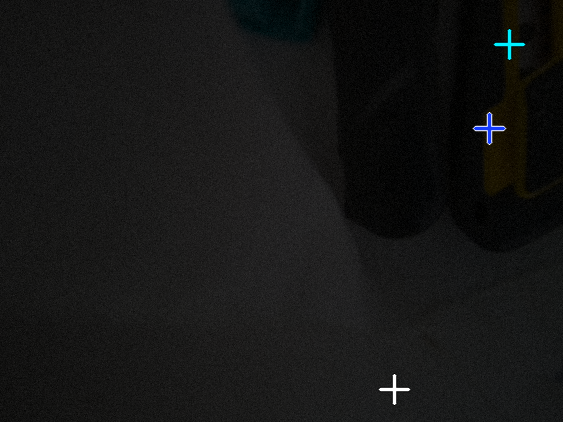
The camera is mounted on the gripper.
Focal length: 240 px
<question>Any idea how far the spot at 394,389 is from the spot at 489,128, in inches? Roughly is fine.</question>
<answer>Looks like 4 inches.</answer>
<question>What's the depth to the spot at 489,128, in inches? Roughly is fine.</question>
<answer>That's 3 inches.</answer>
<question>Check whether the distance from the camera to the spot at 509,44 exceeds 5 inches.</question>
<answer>nope</answer>
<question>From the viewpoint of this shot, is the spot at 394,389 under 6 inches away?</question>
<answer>yep</answer>
